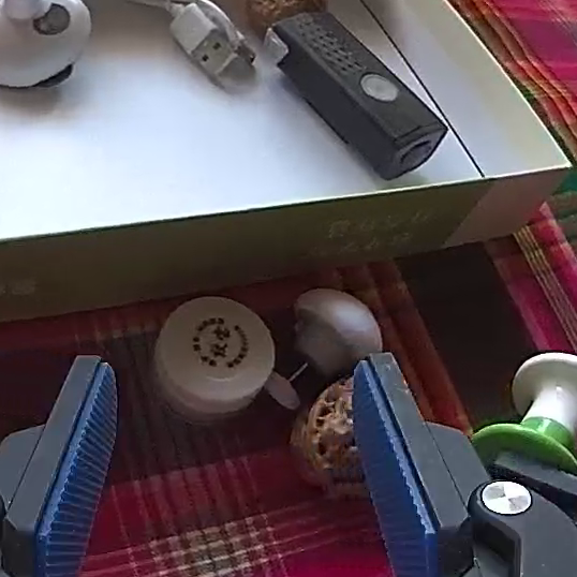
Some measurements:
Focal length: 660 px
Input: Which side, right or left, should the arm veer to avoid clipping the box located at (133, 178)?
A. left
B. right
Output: B.
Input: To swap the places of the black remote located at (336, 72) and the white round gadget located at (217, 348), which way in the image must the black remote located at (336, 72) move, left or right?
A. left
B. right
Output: A.
